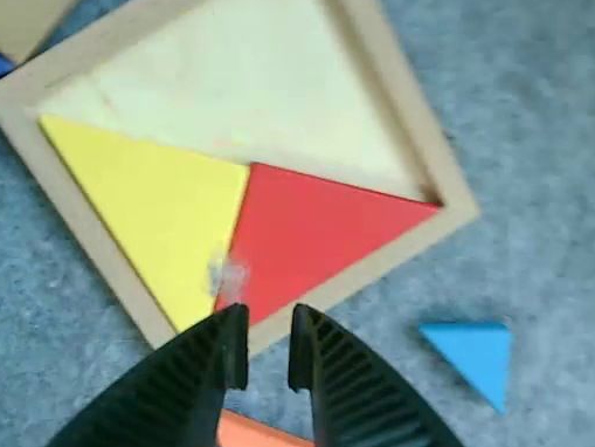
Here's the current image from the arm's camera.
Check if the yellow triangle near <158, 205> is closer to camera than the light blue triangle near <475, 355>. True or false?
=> true
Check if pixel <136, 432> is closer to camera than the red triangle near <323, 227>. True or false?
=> true
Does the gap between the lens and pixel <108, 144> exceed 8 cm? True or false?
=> true
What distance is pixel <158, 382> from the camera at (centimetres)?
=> Estimated at 9.5 cm.
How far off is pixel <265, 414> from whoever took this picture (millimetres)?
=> The depth is 196 mm.
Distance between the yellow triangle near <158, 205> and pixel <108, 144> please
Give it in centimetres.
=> Straight line: 2.4 cm.
